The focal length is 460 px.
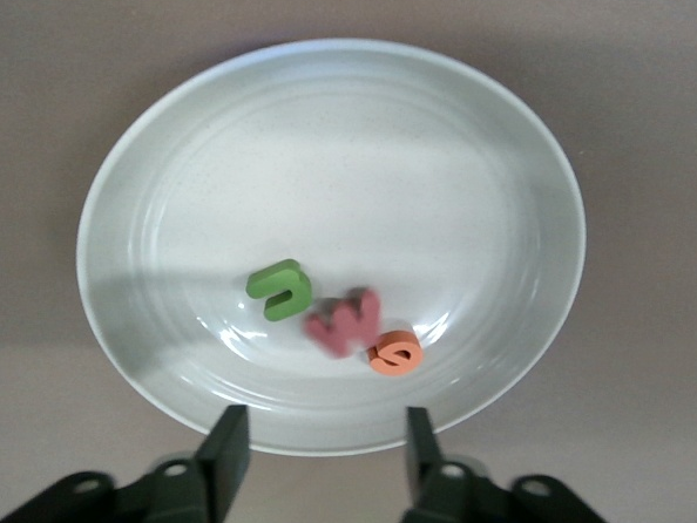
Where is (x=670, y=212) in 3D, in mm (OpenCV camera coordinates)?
(147, -22, 202)

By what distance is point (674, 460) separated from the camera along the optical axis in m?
0.315

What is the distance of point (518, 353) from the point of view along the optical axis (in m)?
0.216

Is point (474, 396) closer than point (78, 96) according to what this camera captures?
No

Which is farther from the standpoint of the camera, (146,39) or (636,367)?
(636,367)

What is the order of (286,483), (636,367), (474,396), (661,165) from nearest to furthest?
(661,165) → (474,396) → (636,367) → (286,483)

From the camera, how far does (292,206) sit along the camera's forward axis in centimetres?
18.0

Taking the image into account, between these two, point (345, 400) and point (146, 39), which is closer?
point (146, 39)

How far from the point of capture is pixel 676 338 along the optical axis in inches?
9.73

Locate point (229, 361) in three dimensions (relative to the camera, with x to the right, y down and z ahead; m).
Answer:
(-0.057, 0.048, 0.219)

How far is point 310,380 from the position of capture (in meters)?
0.235

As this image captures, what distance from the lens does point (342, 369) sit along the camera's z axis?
0.234 metres

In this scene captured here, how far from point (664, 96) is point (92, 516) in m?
0.229

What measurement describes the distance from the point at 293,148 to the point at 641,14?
13.2 cm

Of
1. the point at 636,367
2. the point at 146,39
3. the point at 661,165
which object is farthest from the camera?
the point at 636,367

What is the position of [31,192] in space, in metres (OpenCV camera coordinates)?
(-0.119, -0.026, 0.172)

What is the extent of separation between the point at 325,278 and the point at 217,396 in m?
0.083

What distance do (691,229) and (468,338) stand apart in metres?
0.116

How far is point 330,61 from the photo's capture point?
141mm

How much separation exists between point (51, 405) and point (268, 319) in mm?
129

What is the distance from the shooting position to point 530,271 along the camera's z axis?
7.77 inches

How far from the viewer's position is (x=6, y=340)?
208 millimetres

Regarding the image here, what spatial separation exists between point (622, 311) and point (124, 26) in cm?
25.3
